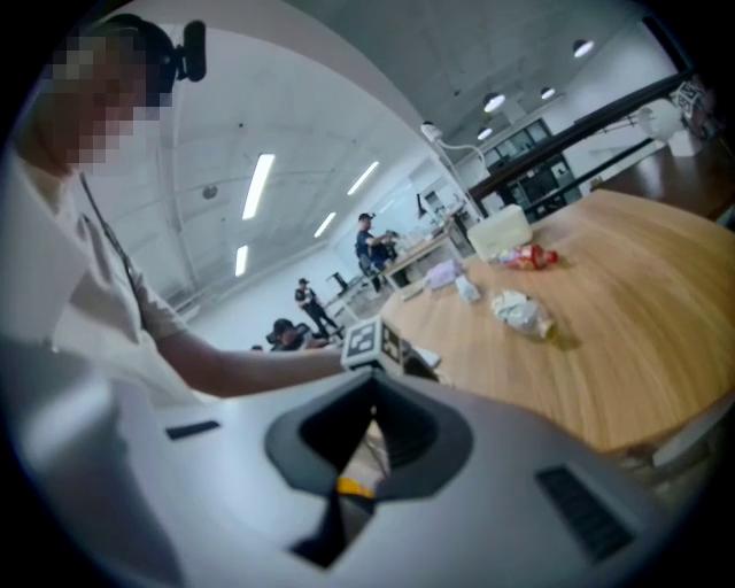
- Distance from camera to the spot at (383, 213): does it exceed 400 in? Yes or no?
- no
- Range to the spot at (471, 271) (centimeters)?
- 62.3 cm
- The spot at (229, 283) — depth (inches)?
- 162.7 in
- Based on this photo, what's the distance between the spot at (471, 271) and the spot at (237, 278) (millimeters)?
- 5728 mm
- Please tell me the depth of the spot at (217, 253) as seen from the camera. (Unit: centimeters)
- 351.1 cm
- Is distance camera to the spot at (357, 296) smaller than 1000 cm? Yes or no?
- yes
